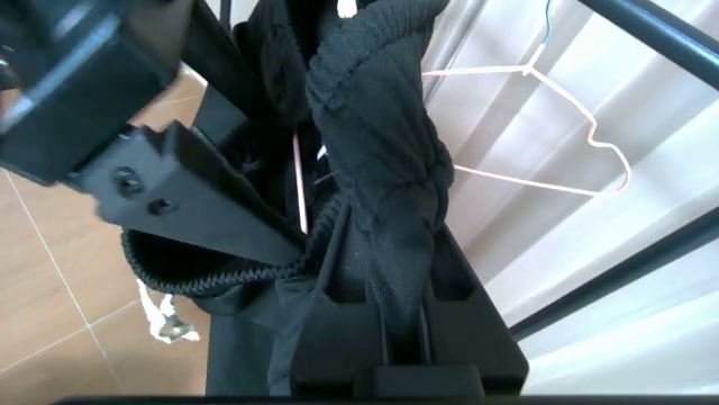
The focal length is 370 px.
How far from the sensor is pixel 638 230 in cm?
73.5

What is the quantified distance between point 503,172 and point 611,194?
0.229 metres

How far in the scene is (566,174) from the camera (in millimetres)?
785

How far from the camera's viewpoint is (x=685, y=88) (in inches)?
22.82

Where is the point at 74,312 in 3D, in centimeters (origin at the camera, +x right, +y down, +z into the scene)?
(-83.8, 32.2, 106.4)

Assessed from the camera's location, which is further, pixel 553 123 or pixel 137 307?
pixel 137 307

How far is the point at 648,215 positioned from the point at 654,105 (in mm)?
222

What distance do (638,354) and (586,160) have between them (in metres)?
0.469

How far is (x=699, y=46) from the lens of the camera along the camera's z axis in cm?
27.9

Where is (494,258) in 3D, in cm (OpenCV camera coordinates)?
(38.5, 15.1, 100.2)

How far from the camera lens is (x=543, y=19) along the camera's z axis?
69.2 cm

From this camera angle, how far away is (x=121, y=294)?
3.795 feet

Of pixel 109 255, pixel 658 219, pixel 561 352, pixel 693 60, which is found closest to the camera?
pixel 693 60

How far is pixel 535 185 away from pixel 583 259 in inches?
8.22

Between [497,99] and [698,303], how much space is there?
22.33 inches

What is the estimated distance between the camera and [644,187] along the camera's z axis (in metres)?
0.692

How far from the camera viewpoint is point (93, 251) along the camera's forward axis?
1196 mm

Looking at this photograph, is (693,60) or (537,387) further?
(537,387)

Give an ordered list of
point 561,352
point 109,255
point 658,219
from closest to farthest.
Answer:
point 658,219, point 561,352, point 109,255

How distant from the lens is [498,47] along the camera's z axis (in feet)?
2.480

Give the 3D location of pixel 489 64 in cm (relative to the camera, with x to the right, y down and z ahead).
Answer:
(28.9, -30.2, 78.2)

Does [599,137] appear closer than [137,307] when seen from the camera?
Yes

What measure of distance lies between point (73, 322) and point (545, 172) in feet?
4.420
